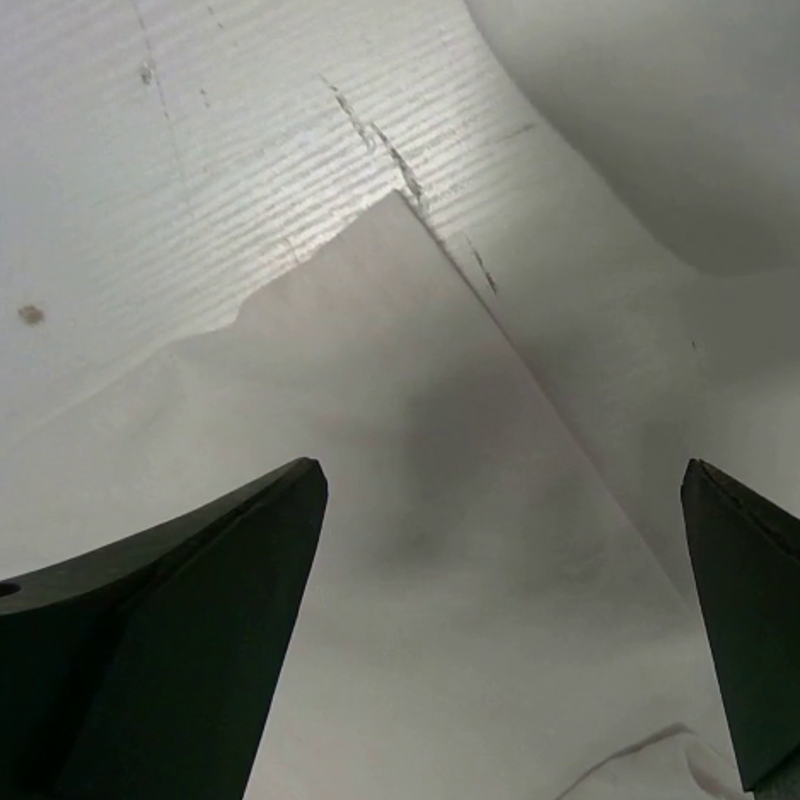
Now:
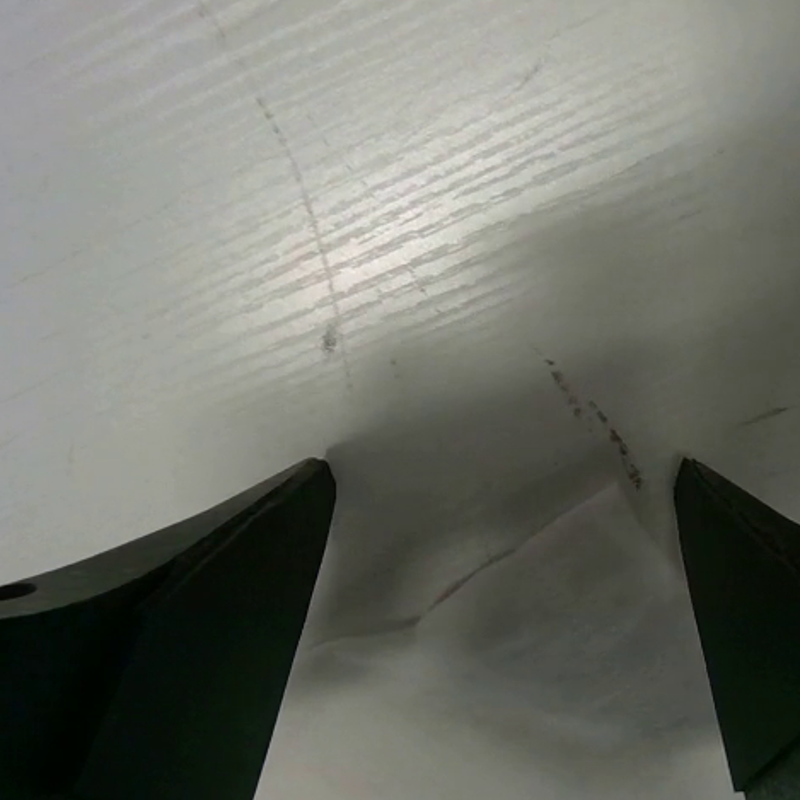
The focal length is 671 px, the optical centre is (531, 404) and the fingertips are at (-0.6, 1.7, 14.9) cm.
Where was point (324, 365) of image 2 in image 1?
[144, 96]
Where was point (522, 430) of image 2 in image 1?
[317, 150]
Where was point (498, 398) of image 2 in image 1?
[294, 120]
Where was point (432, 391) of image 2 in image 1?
[237, 114]
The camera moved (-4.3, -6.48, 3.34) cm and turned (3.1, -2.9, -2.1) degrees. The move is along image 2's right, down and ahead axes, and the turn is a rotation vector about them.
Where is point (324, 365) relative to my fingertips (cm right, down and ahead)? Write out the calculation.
Same point in image 1: (144, 96)
Lens distortion: small
With the camera's turn undone = (144, 96) rotated by (-3.1, 2.9, 2.1) degrees = (206, 134)
Disparity in y = 134 - 365 = -231 px
Pixels from centre = 134 - 404 = -270 px
Depth = (focal length * move down - pixels from centre * move ahead) / disparity = (671 * (-6.48) - (-270) * 3.34) / (-231) = (-4348.08 - (-901.8)) / (-231) = -3446.28 / (-231) = 14.9 cm
Right of the camera = (x - centre x) * depth / focal length = (324 - 531) * 14.9 / 671 = -4.6 cm
Down from the camera = (y - centre y) * depth / focal length = (365 - 404) * 14.9 / 671 = -0.9 cm
From the fingertips = (right, down, depth) - fingertips = (-4.6, -0.9, 14.9) - (-0.6, 1.7, 14.9) = (-4.0, -2.6, 0.0) cm
If I closed now, would that point be between the fingertips? no
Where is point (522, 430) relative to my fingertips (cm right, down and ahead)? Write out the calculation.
Same point in image 1: (317, 150)
Lens distortion: small
With the camera's turn undone = (317, 150) rotated by (-3.1, 2.9, 2.1) degrees = (366, 187)
Disparity in y = 187 - 430 = -243 px
Pixels from centre = 187 - 404 = -217 px
Depth = (focal length * move down - pixels from centre * move ahead) / disparity = (671 * (-6.48) - (-217) * 3.34) / (-243) = (-4348.08 - (-724.78)) / (-243) = -3623.3 / (-243) = 14.9 cm
Right of the camera = (x - centre x) * depth / focal length = (522 - 531) * 14.9 / 671 = -0.2 cm
Down from the camera = (y - centre y) * depth / focal length = (430 - 404) * 14.9 / 671 = 0.6 cm
From the fingertips = (right, down, depth) - fingertips = (-0.2, 0.6, 14.9) - (-0.6, 1.7, 14.9) = (0.4, -1.1, 0.0) cm
If I closed now, would that point be between the fingertips? maybe
